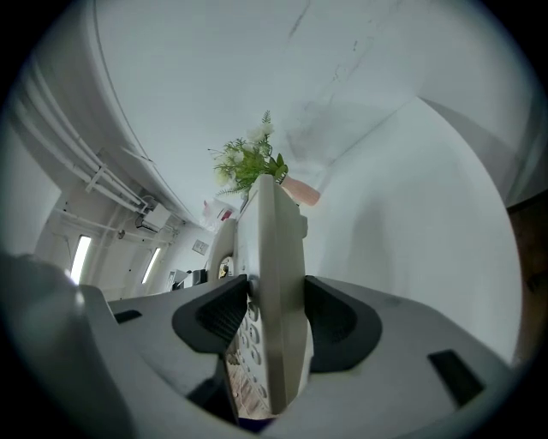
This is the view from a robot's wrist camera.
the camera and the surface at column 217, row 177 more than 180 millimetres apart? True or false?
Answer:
True
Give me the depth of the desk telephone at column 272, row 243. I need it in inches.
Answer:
3.9 inches
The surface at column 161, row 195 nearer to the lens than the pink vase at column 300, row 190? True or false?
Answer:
False
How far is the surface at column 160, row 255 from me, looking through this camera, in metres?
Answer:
3.710 metres
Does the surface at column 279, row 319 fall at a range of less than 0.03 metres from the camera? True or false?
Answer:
False
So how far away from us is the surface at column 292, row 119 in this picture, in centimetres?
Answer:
34.5 centimetres
